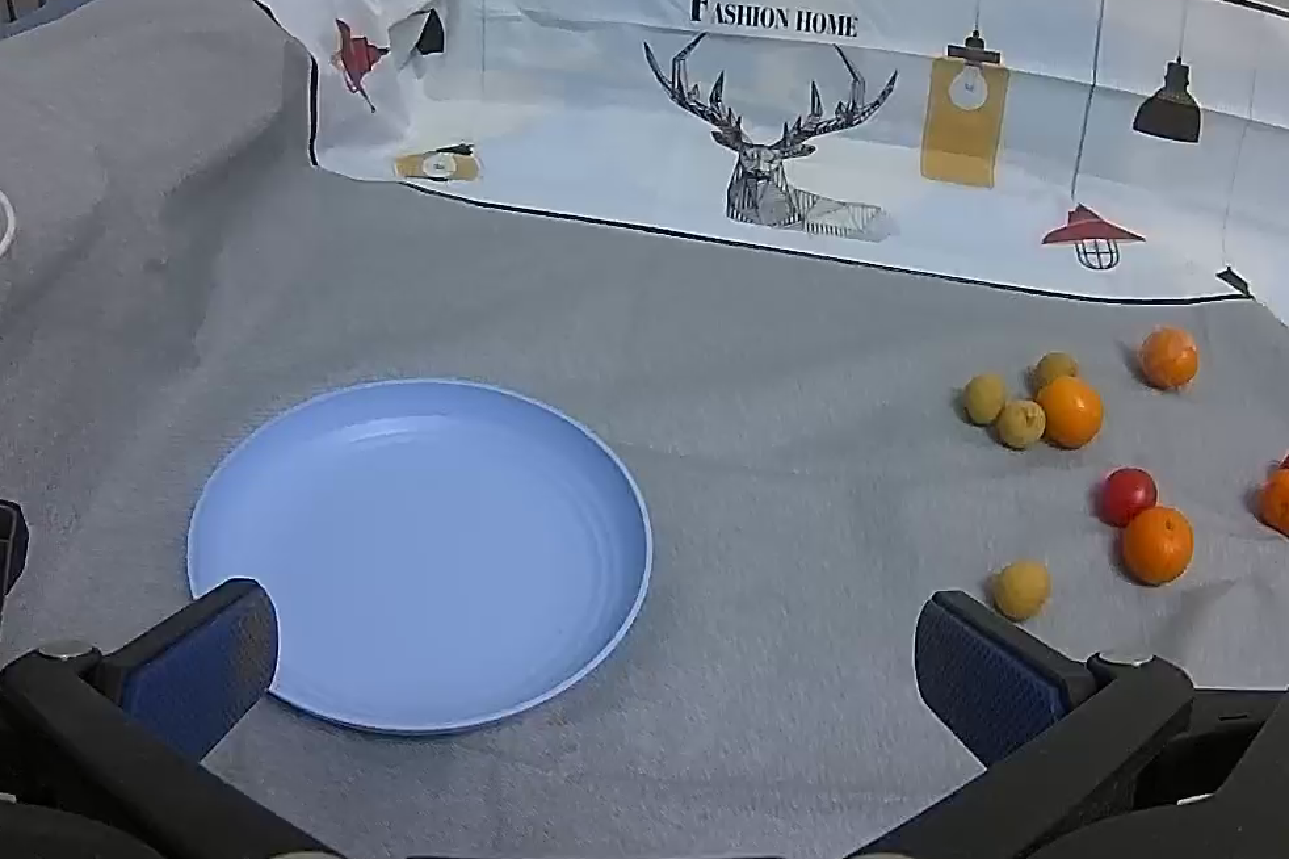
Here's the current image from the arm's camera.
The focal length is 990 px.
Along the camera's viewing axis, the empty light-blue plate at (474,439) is 463 millimetres out.
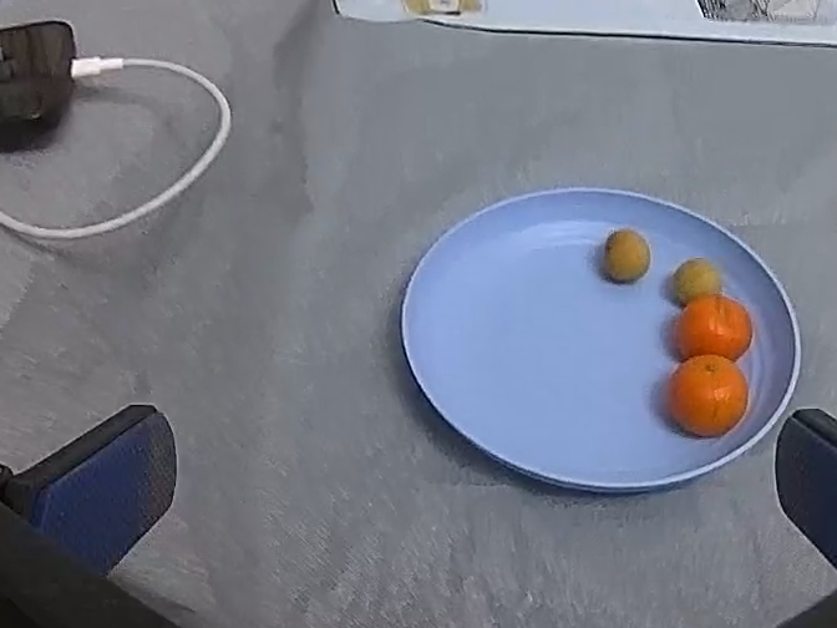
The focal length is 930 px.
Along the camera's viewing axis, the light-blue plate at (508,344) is 453 millimetres out.
